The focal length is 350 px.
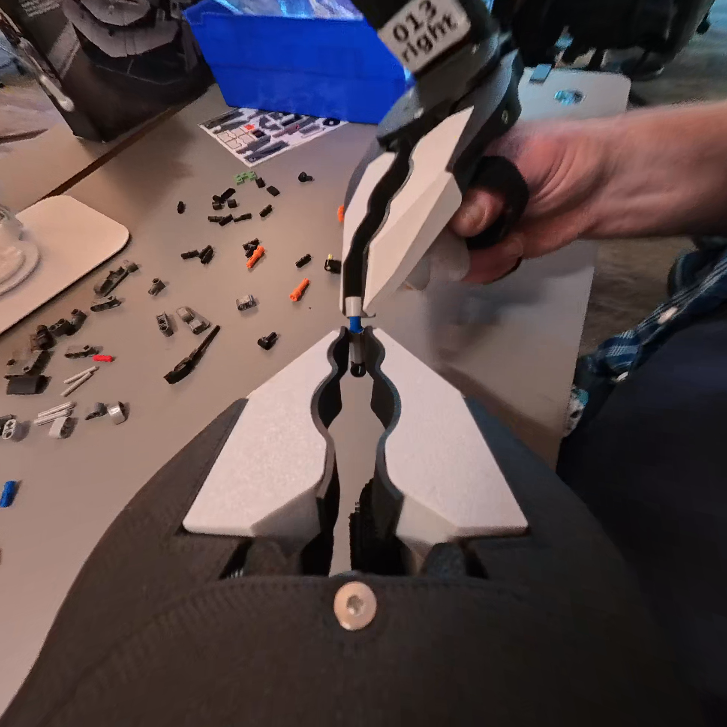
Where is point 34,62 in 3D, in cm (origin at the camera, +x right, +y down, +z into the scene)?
(-39.8, -36.4, 41.5)

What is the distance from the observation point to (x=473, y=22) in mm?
176

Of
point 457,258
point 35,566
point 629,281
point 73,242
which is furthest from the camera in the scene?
point 629,281

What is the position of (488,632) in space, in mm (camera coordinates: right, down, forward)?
(17, 36, 47)

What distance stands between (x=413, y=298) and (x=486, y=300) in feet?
0.19

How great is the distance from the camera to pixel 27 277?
330 millimetres

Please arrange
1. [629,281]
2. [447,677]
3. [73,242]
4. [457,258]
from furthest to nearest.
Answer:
[629,281]
[73,242]
[457,258]
[447,677]

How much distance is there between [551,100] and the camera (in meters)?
0.45

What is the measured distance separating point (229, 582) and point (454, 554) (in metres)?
0.04

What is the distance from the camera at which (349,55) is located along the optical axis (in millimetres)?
382

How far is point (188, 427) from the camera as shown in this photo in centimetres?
23.7

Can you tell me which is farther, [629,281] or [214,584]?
[629,281]

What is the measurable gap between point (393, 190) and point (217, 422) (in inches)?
5.74

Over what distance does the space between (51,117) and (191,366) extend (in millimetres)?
3488

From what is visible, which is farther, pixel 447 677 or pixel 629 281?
pixel 629 281

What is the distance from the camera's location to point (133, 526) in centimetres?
6.3

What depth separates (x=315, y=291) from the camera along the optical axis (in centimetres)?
29.6

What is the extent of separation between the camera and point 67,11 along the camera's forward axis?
393 millimetres

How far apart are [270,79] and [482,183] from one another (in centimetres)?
44.0

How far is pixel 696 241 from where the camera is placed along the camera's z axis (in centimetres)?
25.1

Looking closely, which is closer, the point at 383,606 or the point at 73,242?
the point at 383,606

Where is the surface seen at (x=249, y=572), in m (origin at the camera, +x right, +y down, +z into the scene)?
(-0.019, 0.034, 0.056)

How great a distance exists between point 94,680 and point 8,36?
0.67 metres
